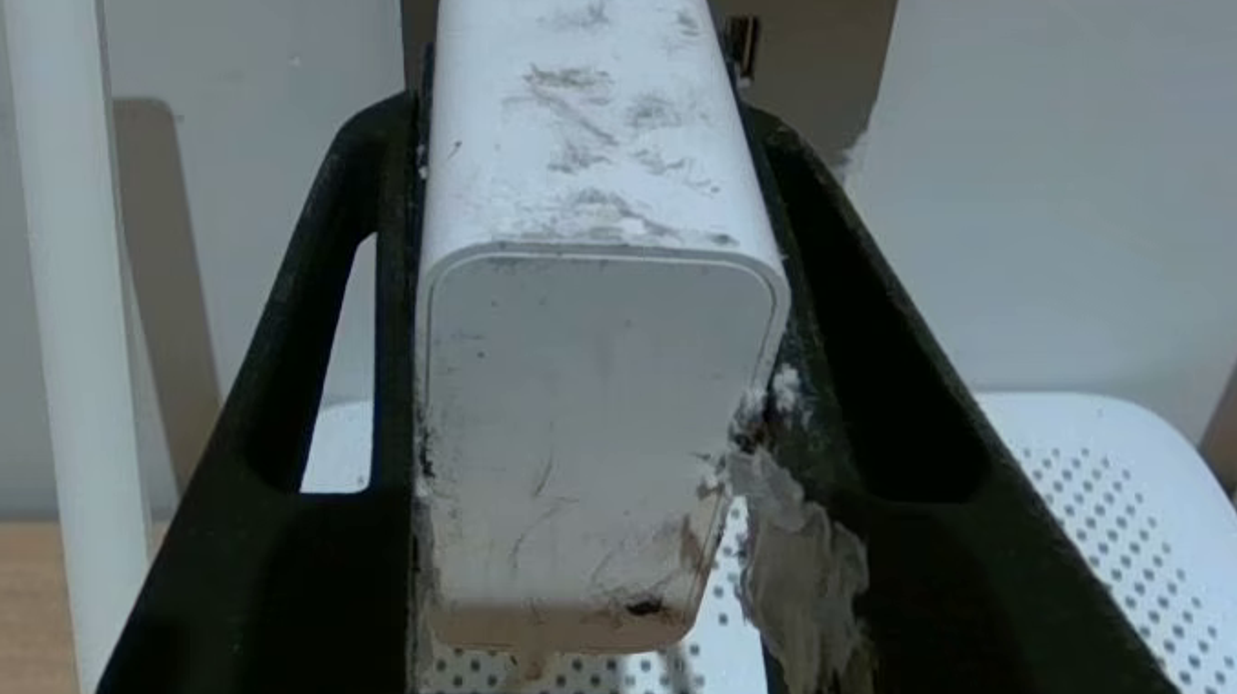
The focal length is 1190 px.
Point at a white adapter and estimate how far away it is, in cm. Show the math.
Location: (603, 280)
Opposite edges: (417, 301), (785, 319)
Span in the image = sqrt((785 - 417)**2 + (319 - 301)**2) = 368 px
Real span ~ 2.7 cm
Depth = focal length * real span / span in the image = 1190 * 2.7 / 368 = 8.7 cm
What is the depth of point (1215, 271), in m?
0.244
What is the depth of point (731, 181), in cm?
9.2
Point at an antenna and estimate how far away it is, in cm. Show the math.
Location: (92, 344)
Opposite edges: (41, 352), (141, 341)
Span in the image = sqrt((141 - 41)**2 + (352 - 341)**2) = 101 px
Real span ~ 1.5 cm
Depth = focal length * real span / span in the image = 1190 * 1.5 / 101 = 17.7 cm
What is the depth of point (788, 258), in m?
0.098
